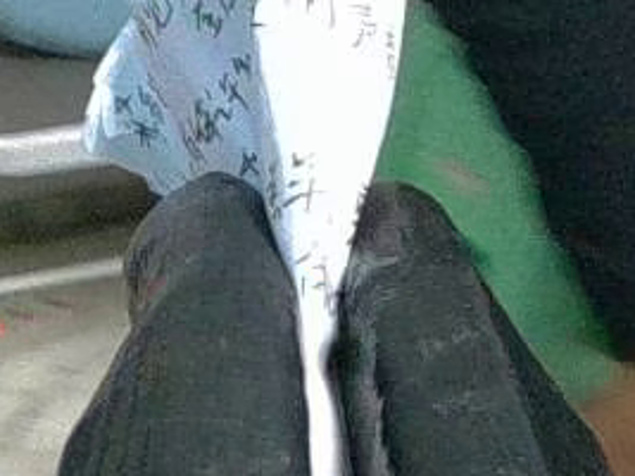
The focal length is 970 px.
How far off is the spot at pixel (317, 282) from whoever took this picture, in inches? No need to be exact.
I'd estimate 3in.
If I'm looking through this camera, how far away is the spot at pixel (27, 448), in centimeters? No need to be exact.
107cm or so.
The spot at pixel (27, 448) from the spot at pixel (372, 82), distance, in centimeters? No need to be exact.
Around 107cm.
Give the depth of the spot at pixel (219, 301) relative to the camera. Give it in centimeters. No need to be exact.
Maybe 7cm.
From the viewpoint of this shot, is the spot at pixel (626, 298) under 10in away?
no
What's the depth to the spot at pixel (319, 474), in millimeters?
Roughly 71mm.
